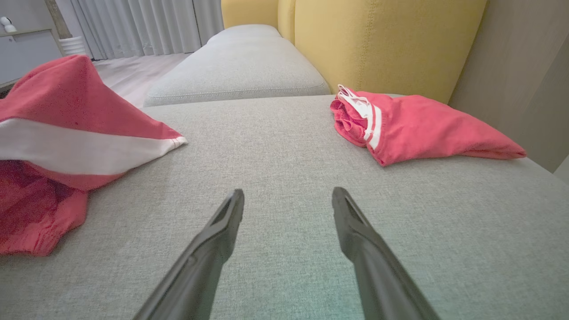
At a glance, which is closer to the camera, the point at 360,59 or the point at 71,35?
the point at 360,59

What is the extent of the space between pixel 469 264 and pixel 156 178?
0.278m

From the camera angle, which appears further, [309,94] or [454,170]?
[309,94]

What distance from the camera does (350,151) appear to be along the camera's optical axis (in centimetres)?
25.2

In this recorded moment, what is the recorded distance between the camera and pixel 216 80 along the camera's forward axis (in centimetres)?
62.4

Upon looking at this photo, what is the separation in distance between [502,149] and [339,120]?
0.626 feet

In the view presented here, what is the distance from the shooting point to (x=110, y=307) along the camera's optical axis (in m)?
0.136

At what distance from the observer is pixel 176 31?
3187mm

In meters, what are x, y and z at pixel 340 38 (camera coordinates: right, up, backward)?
(0.155, 0.388, -0.602)

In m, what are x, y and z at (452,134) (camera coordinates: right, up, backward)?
(0.193, 0.050, -0.246)

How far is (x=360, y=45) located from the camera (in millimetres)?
523

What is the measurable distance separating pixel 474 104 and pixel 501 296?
0.605 metres

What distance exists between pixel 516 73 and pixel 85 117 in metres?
0.750

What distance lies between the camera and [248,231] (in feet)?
0.569

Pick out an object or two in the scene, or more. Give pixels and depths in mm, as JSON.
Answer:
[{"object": "yellow backrest", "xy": [382, 44], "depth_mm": 504}, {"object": "garment", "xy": [53, 110], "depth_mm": 154}]

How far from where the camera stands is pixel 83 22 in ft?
9.623

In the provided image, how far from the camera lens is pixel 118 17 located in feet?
9.779

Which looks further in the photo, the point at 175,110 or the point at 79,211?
the point at 175,110
